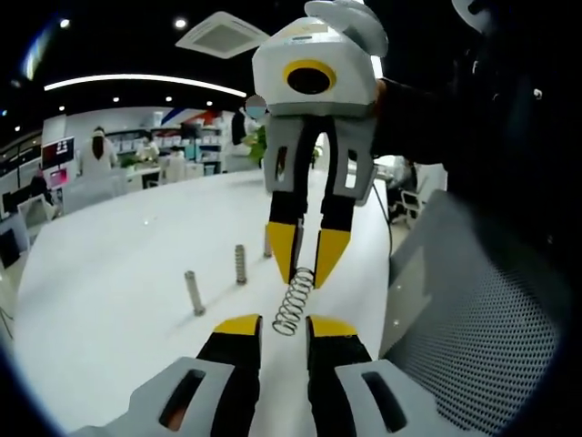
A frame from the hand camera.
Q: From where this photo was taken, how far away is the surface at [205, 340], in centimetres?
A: Roughly 16 centimetres.
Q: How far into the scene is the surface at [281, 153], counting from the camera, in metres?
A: 0.14 metres from the camera.
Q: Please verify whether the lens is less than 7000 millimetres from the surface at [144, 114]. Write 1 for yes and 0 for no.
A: 1
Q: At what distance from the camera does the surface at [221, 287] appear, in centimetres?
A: 25 centimetres or so.
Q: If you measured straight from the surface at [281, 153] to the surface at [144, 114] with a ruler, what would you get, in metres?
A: Around 5.16 metres, point to point.
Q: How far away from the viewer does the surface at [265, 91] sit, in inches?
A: 4 inches.
